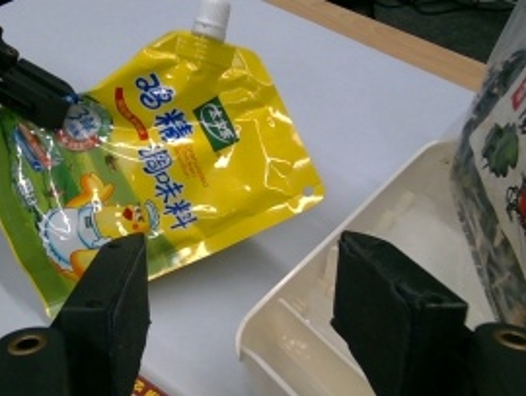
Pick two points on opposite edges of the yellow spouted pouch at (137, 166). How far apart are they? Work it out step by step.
True size ≈ 19.8 cm
Edge pixels: (3, 224), (282, 104)
Apparent size = √((282 − 3)² + (224 − 104)²) = 304 px
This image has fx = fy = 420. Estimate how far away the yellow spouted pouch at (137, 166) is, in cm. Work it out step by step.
Depth = focal length × true size ÷ apparent size = 420 × 19.8 ÷ 304 = 27.4 cm
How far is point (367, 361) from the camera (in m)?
0.087
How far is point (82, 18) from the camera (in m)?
0.519
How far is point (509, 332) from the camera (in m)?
0.068
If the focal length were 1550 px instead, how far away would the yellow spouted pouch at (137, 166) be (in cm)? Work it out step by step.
Depth = focal length × true size ÷ apparent size = 1550 × 19.8 ÷ 304 = 101.0 cm
